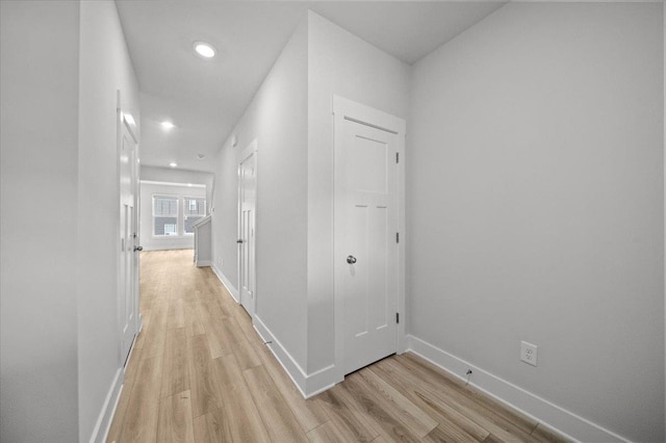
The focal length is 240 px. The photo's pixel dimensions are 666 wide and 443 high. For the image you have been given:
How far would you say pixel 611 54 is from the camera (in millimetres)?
1225

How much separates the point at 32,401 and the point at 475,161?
2.63 meters

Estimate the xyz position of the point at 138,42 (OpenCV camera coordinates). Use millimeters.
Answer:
(-1640, -1517, 2031)

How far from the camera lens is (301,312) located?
1.74m

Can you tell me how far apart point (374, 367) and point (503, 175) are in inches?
68.6

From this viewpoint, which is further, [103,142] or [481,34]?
[481,34]

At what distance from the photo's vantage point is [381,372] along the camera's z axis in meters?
1.89

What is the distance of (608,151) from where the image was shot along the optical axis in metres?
1.23

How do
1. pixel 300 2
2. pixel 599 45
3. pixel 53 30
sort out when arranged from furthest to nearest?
1. pixel 300 2
2. pixel 599 45
3. pixel 53 30

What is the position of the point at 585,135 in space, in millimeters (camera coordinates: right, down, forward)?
(1363, -464, 1299)

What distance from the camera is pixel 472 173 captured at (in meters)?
1.79

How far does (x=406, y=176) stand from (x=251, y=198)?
1.81 m

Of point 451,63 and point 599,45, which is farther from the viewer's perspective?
point 451,63

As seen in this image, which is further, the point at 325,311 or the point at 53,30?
the point at 325,311

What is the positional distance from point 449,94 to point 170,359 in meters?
3.19

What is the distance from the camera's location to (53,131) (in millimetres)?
960

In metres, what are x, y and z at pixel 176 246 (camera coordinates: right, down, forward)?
(-5.88, 0.96, 9.02)

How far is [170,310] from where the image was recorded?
3090 millimetres

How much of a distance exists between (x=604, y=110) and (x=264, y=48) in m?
2.36

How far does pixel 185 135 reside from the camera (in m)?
4.38

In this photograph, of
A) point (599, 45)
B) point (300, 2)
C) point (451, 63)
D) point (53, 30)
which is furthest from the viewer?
point (451, 63)

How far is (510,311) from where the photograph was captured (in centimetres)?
159

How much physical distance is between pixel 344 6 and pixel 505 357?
260 centimetres
